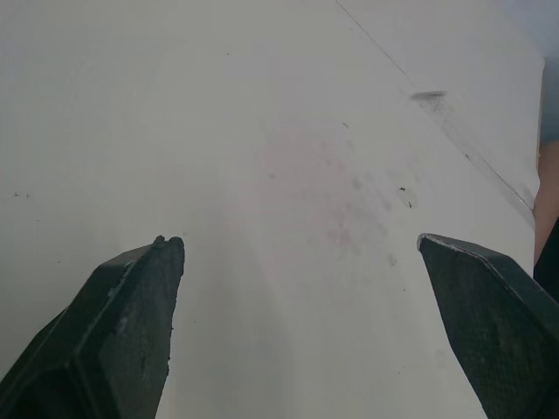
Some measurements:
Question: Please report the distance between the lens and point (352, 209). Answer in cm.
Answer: 20.8 cm

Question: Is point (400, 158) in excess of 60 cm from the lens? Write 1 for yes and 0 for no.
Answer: 0

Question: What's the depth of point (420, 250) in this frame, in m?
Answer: 0.101 m

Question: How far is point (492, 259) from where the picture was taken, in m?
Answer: 0.071 m

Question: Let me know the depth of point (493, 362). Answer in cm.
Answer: 6.8 cm

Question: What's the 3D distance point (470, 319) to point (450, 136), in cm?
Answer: 27.0 cm

